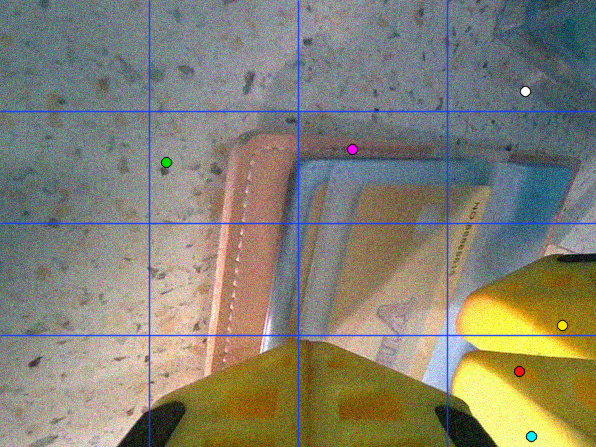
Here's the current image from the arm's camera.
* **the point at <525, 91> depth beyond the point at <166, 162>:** 5.7 cm.
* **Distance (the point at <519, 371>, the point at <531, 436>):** 1.3 cm.
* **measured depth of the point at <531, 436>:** 8.2 cm.
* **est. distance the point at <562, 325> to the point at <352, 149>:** 8.0 cm.
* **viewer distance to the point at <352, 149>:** 9.1 cm.
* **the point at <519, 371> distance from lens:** 8.9 cm.
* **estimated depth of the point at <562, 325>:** 11.0 cm.
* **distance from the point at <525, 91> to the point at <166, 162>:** 12.0 cm.
